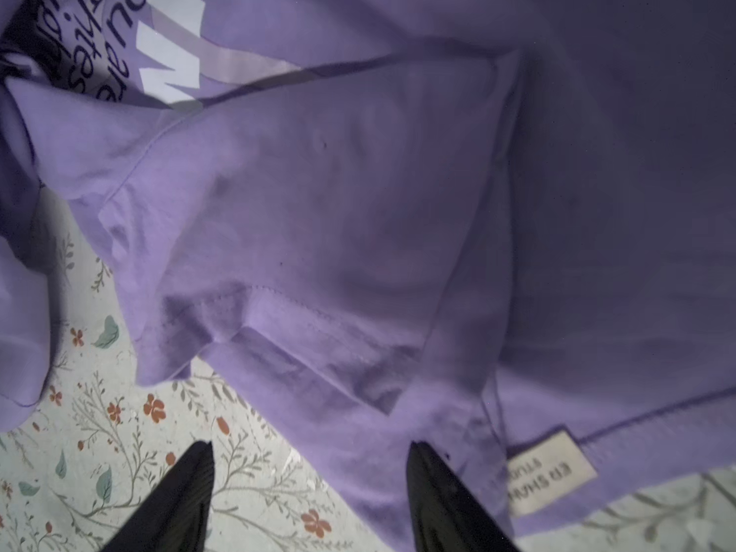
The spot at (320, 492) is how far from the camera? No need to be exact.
15 centimeters
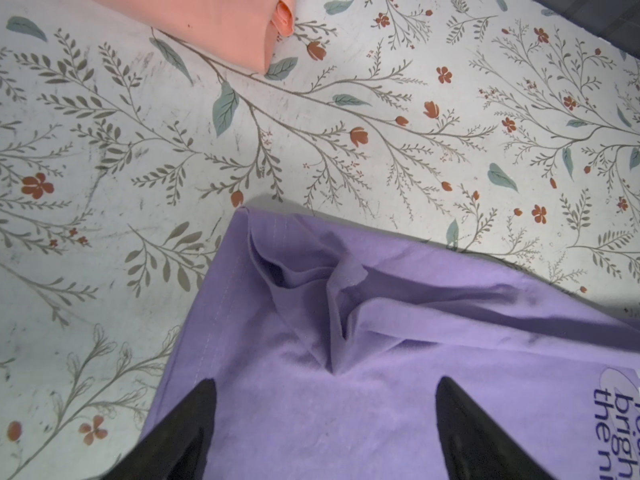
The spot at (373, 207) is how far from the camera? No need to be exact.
20 centimeters
